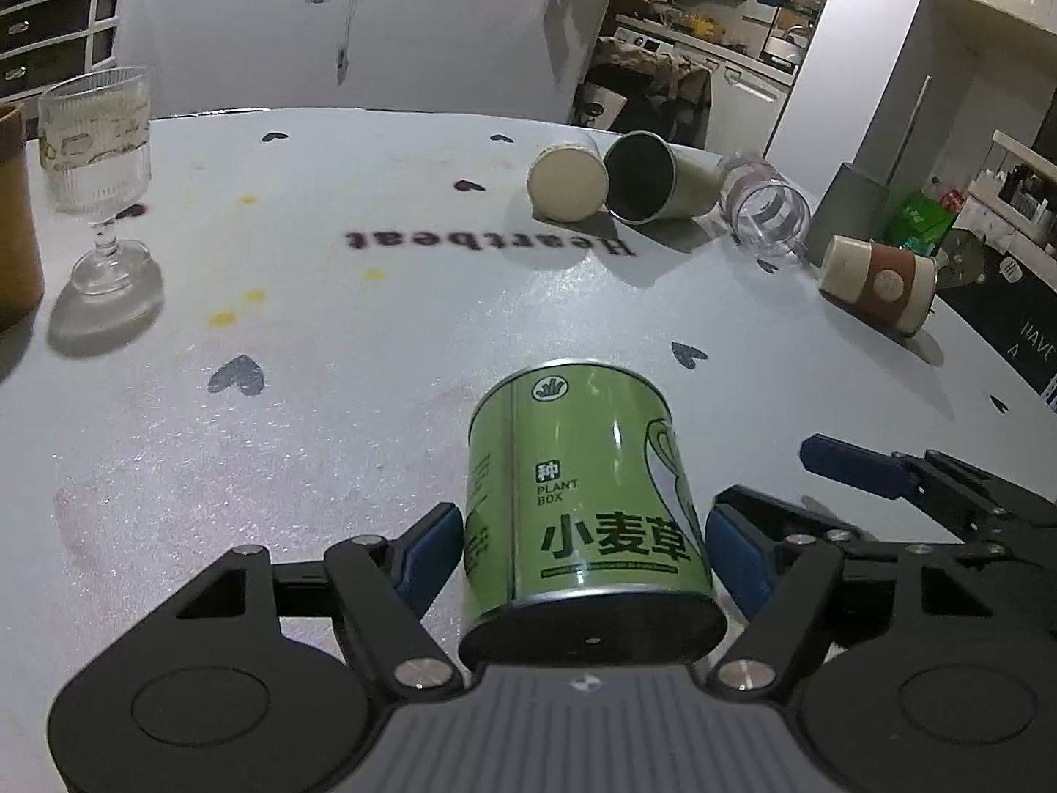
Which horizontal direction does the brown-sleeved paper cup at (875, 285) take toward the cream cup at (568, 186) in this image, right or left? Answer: left
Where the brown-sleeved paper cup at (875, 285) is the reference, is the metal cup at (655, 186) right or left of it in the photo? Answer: left
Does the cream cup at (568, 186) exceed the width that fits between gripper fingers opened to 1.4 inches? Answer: yep
